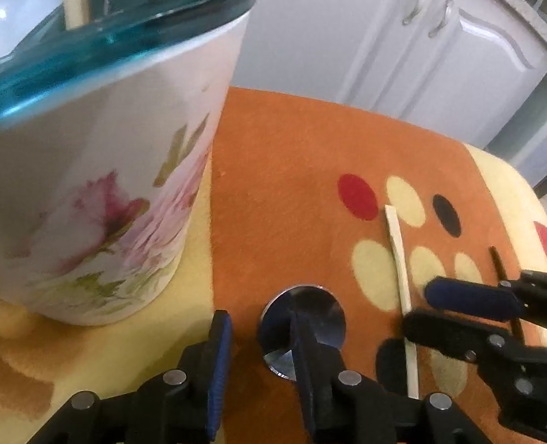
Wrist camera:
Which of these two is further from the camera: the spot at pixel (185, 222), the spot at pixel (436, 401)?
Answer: spot at pixel (185, 222)
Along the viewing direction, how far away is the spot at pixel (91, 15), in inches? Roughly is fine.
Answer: 3
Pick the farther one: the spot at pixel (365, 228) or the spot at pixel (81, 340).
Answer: spot at pixel (365, 228)
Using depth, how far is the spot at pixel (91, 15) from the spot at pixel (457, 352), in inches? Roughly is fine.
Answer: 8
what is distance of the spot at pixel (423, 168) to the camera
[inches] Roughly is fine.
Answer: 9
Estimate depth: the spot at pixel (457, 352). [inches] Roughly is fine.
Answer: 4
